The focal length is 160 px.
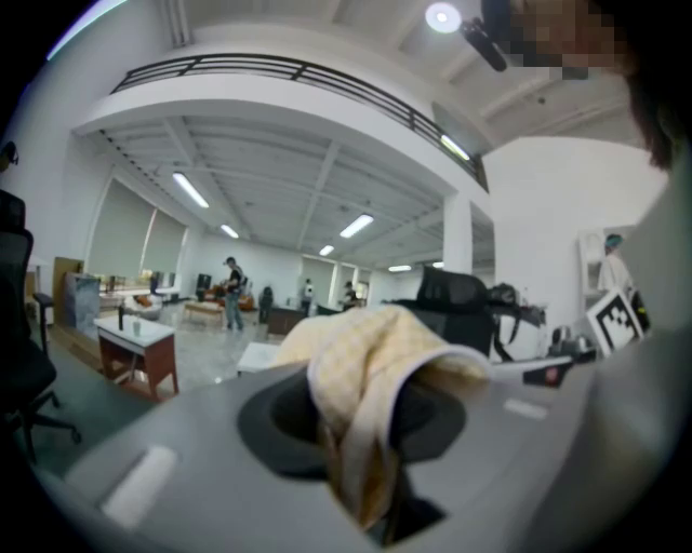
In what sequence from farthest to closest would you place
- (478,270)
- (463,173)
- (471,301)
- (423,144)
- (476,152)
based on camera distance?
(478,270)
(476,152)
(463,173)
(423,144)
(471,301)

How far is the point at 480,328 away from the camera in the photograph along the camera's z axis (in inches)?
21.35

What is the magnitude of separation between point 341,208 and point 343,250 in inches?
96.70

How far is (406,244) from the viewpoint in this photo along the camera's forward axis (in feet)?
13.389

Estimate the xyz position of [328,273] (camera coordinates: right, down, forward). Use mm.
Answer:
(-600, -85, 5009)

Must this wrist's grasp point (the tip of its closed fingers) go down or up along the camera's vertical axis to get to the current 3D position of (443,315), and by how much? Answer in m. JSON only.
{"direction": "down", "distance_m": 0.091}

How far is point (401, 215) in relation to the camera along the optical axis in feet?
9.282

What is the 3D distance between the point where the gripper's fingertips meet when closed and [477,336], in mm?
688

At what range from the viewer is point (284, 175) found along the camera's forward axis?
82.33 inches

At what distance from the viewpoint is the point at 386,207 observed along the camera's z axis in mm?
2681

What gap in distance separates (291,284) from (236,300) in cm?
183.9

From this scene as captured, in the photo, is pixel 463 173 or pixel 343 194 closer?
pixel 463 173

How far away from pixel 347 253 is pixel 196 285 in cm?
455.8

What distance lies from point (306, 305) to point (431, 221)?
3819 millimetres

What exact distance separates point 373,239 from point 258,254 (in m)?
3.256

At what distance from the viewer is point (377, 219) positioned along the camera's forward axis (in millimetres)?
3160

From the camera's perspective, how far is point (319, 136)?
139.5 centimetres

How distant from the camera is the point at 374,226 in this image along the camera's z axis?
136.85 inches

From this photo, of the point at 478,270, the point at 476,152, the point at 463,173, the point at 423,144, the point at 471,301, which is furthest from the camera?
the point at 478,270

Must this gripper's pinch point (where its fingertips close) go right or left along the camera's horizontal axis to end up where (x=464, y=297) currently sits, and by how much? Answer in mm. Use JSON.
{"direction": "right", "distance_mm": 445}

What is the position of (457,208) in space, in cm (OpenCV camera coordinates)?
(123.7, -76.0, 154.4)

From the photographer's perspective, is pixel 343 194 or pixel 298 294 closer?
pixel 343 194

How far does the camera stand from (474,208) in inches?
68.34

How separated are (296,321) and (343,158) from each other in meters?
3.055

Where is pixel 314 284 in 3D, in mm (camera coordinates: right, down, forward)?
(-1007, 245, 4835)

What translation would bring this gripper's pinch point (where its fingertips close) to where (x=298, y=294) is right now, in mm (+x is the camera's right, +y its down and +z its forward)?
(-1462, 482, 4630)

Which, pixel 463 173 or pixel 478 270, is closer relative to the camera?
pixel 463 173
